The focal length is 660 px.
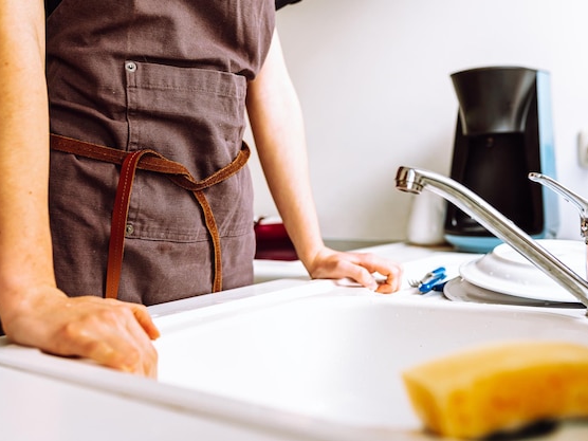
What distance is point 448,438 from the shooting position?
265mm

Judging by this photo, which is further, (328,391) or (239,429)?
(328,391)

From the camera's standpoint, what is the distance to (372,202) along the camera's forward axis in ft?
5.31

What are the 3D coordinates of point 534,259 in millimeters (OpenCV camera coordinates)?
(231, 38, 631)

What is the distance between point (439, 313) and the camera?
2.30ft

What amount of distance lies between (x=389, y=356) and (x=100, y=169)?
1.27 feet

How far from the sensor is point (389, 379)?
2.22 ft

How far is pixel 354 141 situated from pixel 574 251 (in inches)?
33.4

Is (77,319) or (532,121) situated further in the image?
(532,121)

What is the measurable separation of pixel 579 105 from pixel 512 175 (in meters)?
0.23

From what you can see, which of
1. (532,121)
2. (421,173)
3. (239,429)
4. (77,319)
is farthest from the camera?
(532,121)

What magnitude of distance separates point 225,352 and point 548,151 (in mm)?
885

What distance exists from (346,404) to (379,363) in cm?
7

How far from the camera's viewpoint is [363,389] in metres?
0.67

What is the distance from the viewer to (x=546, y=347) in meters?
0.28

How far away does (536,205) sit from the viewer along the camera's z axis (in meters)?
1.23

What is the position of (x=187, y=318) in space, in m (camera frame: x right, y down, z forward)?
(-0.10, 0.10, 0.64)

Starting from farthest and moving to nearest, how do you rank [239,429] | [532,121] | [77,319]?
[532,121]
[77,319]
[239,429]

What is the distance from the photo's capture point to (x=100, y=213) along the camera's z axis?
76cm

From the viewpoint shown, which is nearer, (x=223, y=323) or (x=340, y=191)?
(x=223, y=323)

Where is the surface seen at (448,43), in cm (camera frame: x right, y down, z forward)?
(35, -40, 149)

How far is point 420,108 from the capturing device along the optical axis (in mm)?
1528

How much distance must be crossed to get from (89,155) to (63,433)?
47cm
